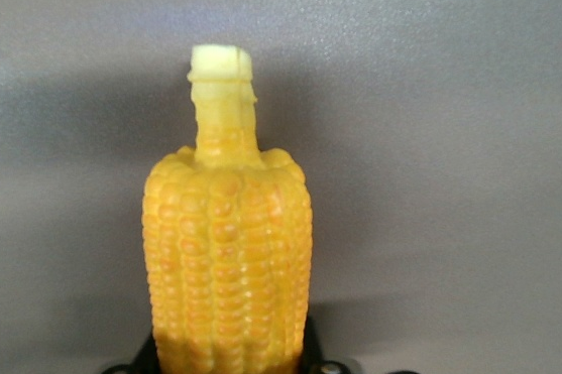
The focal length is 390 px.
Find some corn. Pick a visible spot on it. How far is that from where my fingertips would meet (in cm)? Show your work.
Where the fingertips would meet: pixel (236, 334), depth ≈ 16.4 cm
Corn: pixel (226, 205), depth ≈ 10.3 cm
Forward = object depth - fingertip depth = 10.3 - 16.4 = -6.1 cm
Right of the fingertips ≈ 0.2 cm
Down from the fingertips ≈ -5.6 cm
Straight-line distance = sqrt(forward^2 + right^2 + down^2) = sqrt((-6.1)^2 + 0.2^2 + (-5.6)^2) = 8.3 cm
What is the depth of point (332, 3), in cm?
11.9
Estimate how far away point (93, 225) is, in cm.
14.3
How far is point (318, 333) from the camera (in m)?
0.158
